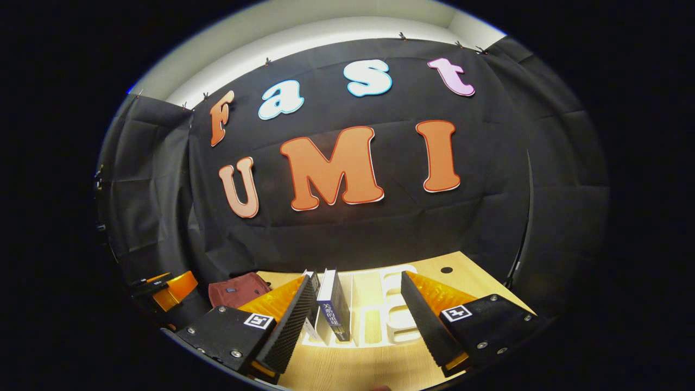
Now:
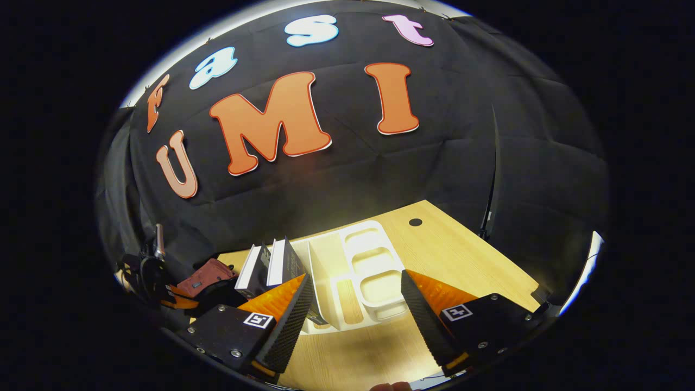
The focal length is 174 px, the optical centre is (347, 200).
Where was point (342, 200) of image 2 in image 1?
[385, 245]
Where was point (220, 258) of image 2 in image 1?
[260, 274]
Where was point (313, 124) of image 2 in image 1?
[370, 178]
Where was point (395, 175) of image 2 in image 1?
[435, 227]
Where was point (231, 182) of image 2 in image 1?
[290, 214]
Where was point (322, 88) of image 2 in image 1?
[379, 144]
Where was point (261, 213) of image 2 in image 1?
[312, 245]
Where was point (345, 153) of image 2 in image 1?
[394, 206]
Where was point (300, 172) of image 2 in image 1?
[353, 218]
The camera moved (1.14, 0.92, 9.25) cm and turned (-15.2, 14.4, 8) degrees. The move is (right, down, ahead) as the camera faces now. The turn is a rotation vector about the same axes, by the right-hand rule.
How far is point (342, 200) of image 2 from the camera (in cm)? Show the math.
Match in image 1: (385, 245)
Lens distortion: too large to triangulate
Depth ~ 64.1 cm
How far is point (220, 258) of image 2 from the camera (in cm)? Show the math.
Match in image 1: (260, 274)
Lens distortion: too large to triangulate
Depth ~ 62.9 cm
